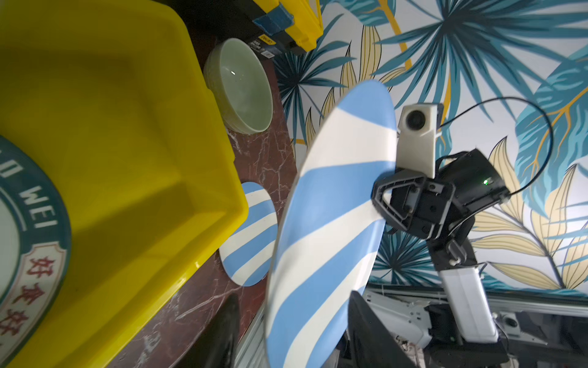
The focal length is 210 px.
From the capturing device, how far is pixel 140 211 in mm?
257

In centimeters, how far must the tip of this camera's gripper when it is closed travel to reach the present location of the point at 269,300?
1.4

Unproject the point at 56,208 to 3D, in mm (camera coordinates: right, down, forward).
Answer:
(-193, 19, 167)

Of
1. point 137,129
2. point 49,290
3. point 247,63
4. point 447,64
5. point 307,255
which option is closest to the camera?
point 307,255

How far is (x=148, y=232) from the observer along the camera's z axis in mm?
263

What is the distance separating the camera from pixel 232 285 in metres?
0.392

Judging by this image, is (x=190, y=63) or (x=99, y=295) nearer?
(x=99, y=295)

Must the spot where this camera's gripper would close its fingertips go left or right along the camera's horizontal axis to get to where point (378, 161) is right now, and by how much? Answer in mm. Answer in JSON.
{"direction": "right", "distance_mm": 81}

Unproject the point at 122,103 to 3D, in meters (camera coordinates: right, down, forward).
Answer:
(-0.209, -0.090, 0.250)

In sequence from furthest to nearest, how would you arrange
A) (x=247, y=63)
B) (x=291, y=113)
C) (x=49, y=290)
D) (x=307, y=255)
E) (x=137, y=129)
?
1. (x=291, y=113)
2. (x=247, y=63)
3. (x=137, y=129)
4. (x=49, y=290)
5. (x=307, y=255)

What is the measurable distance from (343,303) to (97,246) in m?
0.259

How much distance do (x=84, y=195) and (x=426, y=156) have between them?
375mm

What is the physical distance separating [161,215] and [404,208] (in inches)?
12.18

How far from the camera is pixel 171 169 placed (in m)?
0.299

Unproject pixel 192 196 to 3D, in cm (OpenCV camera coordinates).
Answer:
(-15.6, 1.8, 31.7)

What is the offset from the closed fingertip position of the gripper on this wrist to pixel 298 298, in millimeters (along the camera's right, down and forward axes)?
(4, 17, 36)

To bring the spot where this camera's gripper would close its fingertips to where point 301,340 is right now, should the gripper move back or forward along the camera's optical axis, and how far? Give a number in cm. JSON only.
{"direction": "forward", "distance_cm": 4.8}

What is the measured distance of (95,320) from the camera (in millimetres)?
170

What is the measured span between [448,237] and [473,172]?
0.094m

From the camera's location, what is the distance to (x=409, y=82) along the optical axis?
0.565 meters

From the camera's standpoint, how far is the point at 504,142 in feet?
1.729

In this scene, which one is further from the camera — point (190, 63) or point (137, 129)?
point (137, 129)

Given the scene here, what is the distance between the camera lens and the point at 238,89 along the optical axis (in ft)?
1.429

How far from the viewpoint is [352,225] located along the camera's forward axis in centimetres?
18.0

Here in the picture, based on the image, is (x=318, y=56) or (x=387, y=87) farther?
(x=318, y=56)

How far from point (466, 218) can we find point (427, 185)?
0.371 feet

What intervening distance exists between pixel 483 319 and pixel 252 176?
50.0cm
